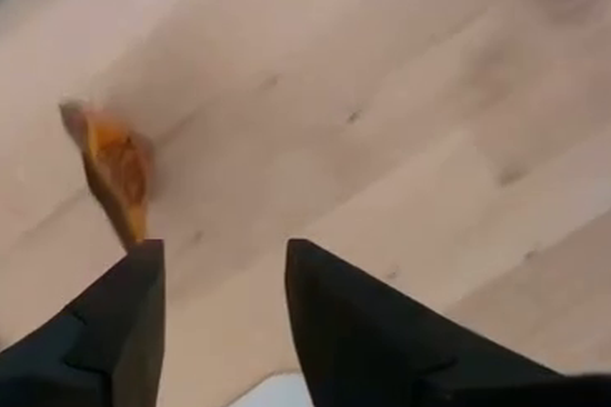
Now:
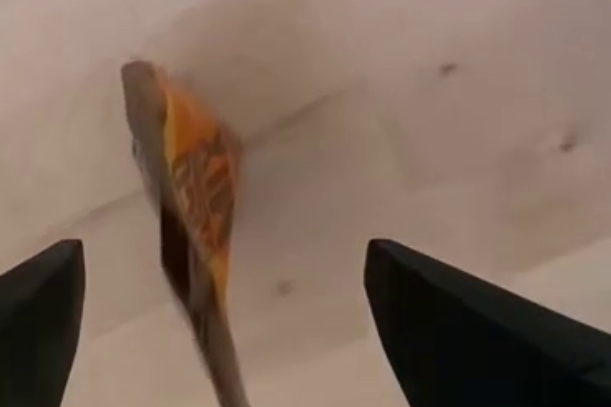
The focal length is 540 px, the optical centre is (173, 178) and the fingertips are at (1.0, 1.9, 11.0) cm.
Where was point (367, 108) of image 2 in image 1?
[226, 112]
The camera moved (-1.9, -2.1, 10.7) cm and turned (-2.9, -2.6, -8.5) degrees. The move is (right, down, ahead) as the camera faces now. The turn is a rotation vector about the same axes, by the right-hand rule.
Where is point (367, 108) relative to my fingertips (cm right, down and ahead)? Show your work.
In image 1: (226, 112)
Lens distortion: small
Without the rotation = (226, 112) rotated by (2.9, 2.6, 8.5) degrees = (263, 94)
Disparity in x = 263 - 367 = -104 px
Pixels from centre = 263 - 173 = 90 px
Depth = (focal length * move right - pixels from centre * move ahead) / disparity = (540 * (-1.9) - 90 * 10.7) / (-104) = (-1026 - 963) / (-104) = -1989 / (-104) = 19.1 cm
Right of the camera = (x - centre x) * depth / focal length = (367 - 173) * 19.1 / 540 = 6.9 cm
Down from the camera = (y - centre y) * depth / focal length = (108 - 178) * 19.1 / 540 = -2.5 cm
From the fingertips = (right, down, depth) - fingertips = (6.9, -2.5, 19.1) - (1.0, 1.9, 11.0) = (5.9, -4.4, 8.1) cm
Would the fingertips close on that exact spot? no
